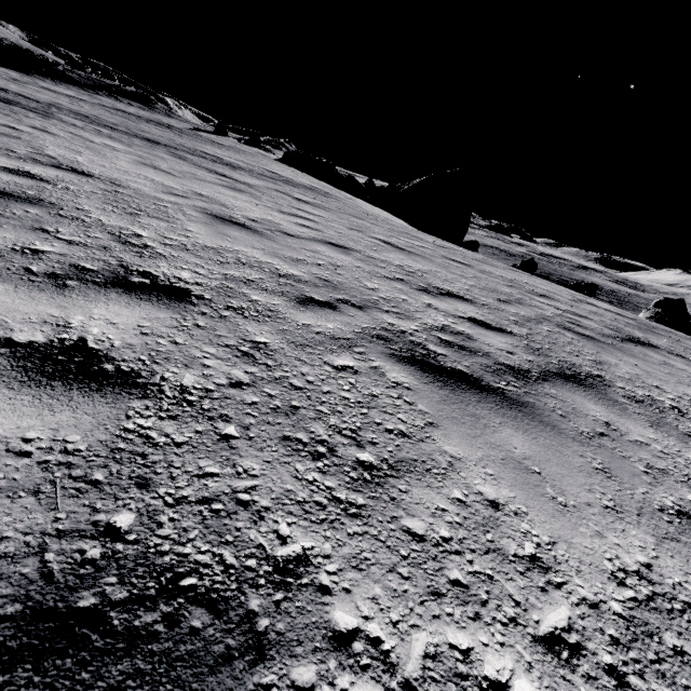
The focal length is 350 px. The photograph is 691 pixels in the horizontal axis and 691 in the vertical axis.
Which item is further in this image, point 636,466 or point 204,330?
point 636,466

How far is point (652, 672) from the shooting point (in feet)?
3.76

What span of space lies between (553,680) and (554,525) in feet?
2.29

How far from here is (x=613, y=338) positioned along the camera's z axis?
602 centimetres

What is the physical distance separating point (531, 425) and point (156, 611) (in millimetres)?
2341

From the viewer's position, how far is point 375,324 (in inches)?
127

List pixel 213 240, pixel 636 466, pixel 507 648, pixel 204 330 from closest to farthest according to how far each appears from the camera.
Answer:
pixel 507 648
pixel 204 330
pixel 636 466
pixel 213 240

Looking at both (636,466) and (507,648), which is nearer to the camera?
(507,648)

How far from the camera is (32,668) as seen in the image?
74cm

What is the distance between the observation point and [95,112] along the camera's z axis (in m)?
17.6

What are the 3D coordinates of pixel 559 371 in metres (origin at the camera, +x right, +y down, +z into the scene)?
(2.24, 0.28, 3.61)

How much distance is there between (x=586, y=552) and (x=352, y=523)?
1091 mm

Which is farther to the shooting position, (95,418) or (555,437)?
(555,437)

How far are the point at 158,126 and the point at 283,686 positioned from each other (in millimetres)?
28924

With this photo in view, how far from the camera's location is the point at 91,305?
2.05 meters

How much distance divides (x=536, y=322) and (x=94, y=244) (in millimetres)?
5617

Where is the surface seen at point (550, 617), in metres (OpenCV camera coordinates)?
(0.71, 0.95, 1.21)

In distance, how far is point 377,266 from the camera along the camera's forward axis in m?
5.54

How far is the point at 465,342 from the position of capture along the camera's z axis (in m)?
3.55

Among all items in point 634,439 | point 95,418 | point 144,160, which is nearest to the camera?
point 95,418

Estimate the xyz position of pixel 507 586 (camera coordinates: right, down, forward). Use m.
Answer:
(0.59, 0.88, 1.26)

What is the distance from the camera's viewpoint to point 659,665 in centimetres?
117

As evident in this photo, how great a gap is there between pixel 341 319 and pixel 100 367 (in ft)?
6.14
